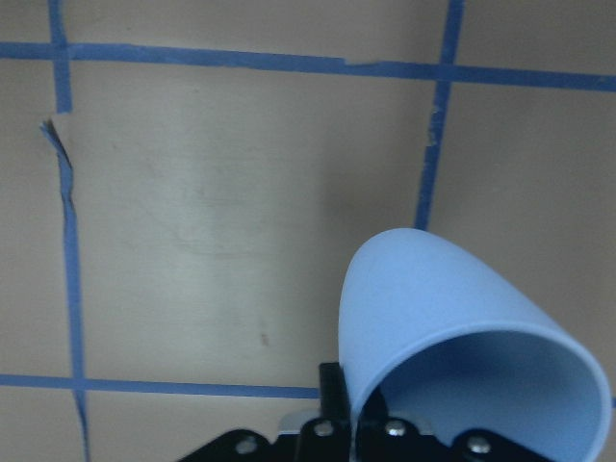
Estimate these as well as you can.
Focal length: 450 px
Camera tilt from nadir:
16°
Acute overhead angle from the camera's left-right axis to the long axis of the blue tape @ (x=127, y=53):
3°
